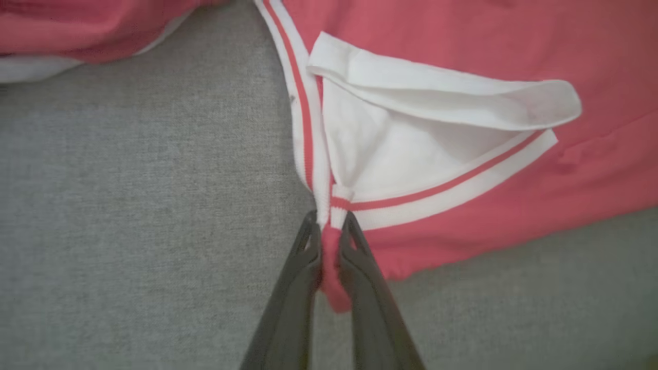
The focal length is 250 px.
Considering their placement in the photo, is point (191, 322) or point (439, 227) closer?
point (191, 322)

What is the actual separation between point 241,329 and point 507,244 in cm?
14.7

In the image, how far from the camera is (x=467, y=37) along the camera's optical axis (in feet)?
0.547

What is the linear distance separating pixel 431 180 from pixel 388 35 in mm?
93

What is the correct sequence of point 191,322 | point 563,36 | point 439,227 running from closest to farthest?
point 191,322
point 439,227
point 563,36

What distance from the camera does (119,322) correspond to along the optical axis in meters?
0.106

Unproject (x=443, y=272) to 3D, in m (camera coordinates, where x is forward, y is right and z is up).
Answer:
(0.133, 0.062, -0.041)

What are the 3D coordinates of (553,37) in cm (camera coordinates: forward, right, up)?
(18.2, 17.3, 12.2)

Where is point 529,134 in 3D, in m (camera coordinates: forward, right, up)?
(0.146, 0.119, 0.037)

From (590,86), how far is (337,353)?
25.0 cm

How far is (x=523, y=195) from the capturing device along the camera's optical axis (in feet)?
0.471

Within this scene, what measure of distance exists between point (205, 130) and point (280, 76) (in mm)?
51

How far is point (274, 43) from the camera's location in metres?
0.145

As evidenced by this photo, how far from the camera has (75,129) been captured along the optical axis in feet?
0.380

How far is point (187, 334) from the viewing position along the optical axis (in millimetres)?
110

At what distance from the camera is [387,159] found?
0.136 metres

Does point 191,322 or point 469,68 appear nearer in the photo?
point 191,322

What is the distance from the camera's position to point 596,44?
186mm

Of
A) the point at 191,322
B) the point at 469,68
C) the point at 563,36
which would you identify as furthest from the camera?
the point at 563,36

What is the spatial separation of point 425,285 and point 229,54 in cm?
16.5

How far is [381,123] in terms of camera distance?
0.135 metres

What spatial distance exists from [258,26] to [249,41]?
12mm
